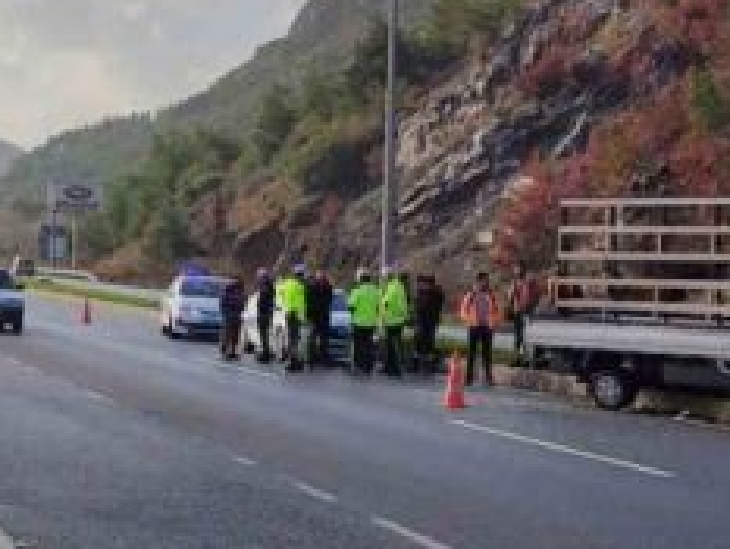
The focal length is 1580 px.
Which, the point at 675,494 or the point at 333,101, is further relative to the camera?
the point at 333,101

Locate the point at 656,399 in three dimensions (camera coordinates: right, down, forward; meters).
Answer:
(3.69, 1.60, 20.26)

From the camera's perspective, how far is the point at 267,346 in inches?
1074

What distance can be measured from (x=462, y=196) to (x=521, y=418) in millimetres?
36646

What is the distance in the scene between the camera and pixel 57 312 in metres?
50.4

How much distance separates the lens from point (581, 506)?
1085 cm

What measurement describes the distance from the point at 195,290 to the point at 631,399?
17141mm

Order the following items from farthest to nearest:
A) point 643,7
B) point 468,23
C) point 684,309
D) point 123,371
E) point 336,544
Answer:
point 468,23, point 643,7, point 123,371, point 684,309, point 336,544

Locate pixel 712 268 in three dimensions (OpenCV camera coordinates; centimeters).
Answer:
(411, -6, 1906)

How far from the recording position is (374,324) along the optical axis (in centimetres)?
2518

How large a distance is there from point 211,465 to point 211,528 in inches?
123

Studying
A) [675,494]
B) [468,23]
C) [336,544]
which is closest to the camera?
[336,544]

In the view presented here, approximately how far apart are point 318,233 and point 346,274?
712 centimetres

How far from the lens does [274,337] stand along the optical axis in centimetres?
2801

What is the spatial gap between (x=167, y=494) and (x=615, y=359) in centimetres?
977

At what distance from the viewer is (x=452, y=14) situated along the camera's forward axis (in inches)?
2641

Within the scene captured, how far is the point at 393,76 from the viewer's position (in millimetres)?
31892

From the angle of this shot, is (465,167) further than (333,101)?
No

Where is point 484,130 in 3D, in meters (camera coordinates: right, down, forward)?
(4.07, -4.93, 55.35)

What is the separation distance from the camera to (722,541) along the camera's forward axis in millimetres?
9546

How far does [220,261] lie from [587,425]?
56139 mm

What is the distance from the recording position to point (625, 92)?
5060cm

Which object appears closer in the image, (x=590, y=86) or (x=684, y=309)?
(x=684, y=309)
